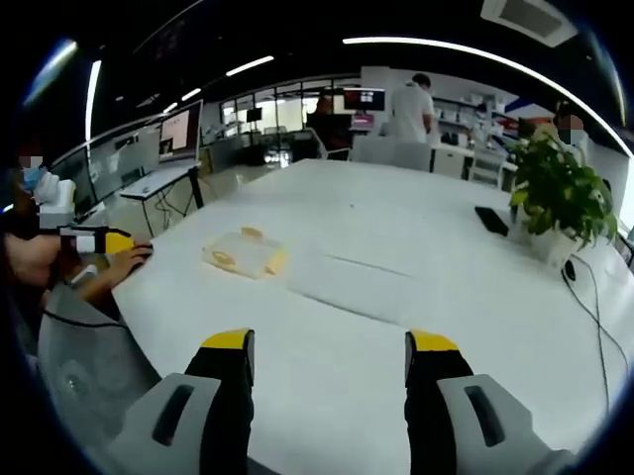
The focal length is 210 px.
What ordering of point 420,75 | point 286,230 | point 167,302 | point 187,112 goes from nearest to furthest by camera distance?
point 167,302, point 286,230, point 187,112, point 420,75

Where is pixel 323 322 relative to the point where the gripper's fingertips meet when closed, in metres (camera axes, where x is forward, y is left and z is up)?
(0.148, 0.015, -0.059)

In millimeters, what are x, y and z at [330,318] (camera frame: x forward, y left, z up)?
(281, -6, -110)

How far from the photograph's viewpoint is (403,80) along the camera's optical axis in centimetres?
400.8

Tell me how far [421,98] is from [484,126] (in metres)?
2.493

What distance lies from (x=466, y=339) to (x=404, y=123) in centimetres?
250.6

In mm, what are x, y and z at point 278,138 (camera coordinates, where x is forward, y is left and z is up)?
(4740, 1185, 2569)

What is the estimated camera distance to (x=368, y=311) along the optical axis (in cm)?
28.8

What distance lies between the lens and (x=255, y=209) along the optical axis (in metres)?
0.604

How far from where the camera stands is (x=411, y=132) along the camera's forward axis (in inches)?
81.50

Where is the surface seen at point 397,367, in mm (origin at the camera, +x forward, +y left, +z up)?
(209, -86, -154)

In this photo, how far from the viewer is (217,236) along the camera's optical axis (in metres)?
0.482

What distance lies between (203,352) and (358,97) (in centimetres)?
356.5

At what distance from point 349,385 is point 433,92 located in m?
6.025

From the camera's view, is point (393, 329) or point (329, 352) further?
point (393, 329)

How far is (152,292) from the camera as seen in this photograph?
305 mm

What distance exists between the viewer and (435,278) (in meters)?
0.334

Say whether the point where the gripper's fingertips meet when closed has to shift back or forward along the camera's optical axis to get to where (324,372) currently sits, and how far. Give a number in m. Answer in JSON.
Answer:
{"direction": "forward", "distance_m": 0.083}

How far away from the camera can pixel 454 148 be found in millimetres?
2489

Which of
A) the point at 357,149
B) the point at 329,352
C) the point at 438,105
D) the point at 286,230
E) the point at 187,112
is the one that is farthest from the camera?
the point at 438,105

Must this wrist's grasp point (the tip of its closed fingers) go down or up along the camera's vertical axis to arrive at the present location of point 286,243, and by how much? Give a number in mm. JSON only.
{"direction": "up", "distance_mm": 47}

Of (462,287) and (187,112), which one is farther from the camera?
(187,112)

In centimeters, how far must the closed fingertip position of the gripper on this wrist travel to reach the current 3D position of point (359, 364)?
13.4

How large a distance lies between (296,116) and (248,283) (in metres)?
6.126

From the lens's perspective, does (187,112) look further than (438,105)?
No

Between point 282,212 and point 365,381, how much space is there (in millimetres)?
474

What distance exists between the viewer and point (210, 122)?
14.762 feet
